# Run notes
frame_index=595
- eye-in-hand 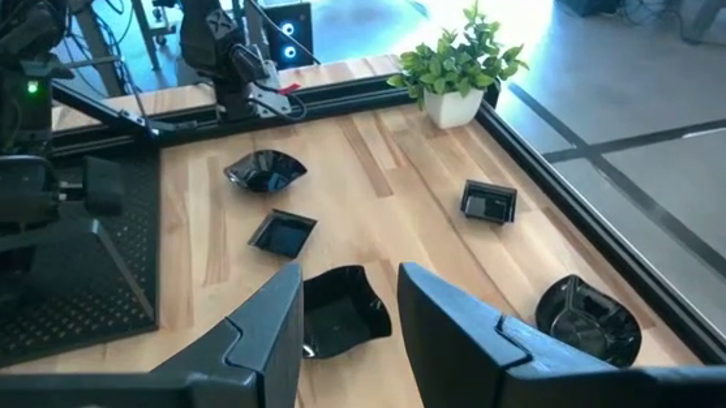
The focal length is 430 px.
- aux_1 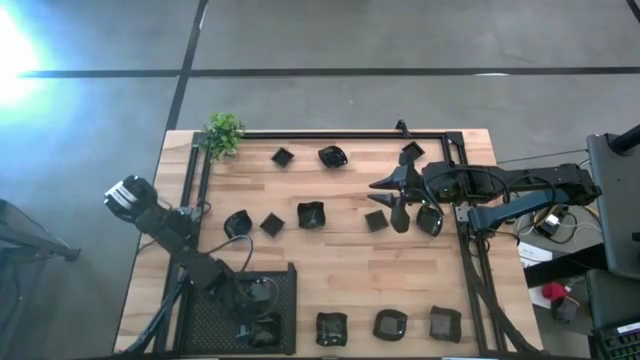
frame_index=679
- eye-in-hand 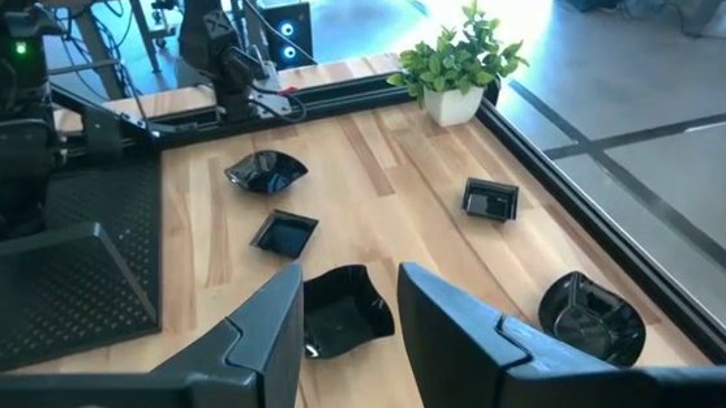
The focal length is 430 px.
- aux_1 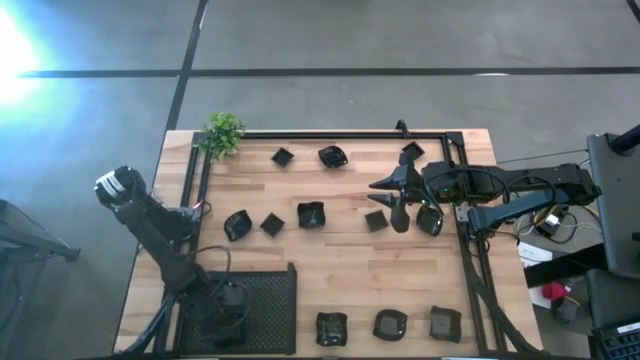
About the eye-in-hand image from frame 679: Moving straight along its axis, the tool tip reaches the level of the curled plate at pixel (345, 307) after 28 cm.
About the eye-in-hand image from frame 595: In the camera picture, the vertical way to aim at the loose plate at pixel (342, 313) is down.
